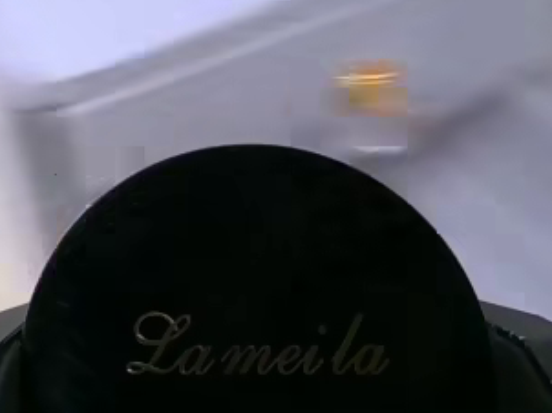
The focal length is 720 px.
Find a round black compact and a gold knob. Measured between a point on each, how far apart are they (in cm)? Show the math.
Round black compact: pixel (260, 377), depth ≈ 7.5 cm
Gold knob: pixel (375, 84), depth ≈ 17.3 cm
Difference in the image plane ≈ 6.7 cm
Depth difference = 17.3 - 7.5 = 9.8 cm
Total distance = √(difference in the image plane² + depth difference²) = √(6.7² + 9.8²) = 11.9 cm
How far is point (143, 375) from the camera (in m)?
0.076
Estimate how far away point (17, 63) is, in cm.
14.7
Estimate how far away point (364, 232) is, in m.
0.076
